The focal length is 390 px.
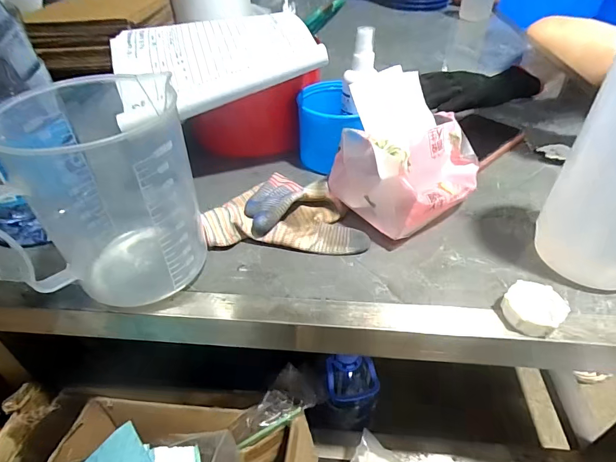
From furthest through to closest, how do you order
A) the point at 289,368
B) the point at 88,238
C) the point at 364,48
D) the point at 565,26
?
the point at 565,26 > the point at 289,368 > the point at 364,48 > the point at 88,238

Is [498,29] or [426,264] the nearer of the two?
[426,264]

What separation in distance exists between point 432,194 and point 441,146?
0.066 meters

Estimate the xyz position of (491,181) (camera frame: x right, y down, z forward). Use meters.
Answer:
(0.197, -0.053, 0.423)

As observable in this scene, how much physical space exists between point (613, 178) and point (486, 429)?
0.528 metres

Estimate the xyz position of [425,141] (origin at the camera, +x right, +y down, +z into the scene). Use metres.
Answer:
(0.102, -0.078, 0.342)

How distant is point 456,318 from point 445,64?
0.585m

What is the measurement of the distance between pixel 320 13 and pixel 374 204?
0.248 m

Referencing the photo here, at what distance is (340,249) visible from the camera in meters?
0.342

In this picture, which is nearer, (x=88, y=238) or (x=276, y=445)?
(x=88, y=238)

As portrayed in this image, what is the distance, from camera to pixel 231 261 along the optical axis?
33.9 centimetres

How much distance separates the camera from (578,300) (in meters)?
0.305

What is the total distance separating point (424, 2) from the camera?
1066 mm

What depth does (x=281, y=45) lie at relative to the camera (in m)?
0.404

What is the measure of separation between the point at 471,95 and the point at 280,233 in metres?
0.378

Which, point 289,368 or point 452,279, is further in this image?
point 289,368

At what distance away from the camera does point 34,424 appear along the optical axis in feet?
1.420

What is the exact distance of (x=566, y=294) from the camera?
12.12 inches

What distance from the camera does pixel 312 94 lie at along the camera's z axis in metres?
0.440

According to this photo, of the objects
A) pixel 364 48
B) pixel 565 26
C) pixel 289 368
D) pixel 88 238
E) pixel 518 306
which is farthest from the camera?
pixel 565 26

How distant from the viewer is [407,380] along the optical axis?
665 mm

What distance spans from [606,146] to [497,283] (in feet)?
0.401

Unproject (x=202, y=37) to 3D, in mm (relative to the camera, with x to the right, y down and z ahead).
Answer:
(-117, -215, 433)
